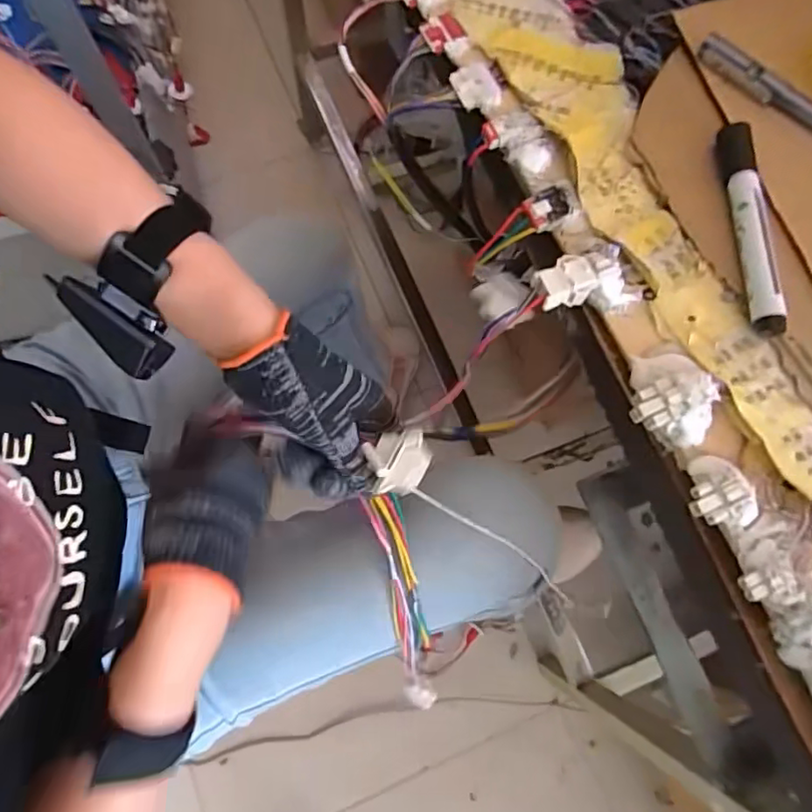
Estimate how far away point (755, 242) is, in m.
0.325
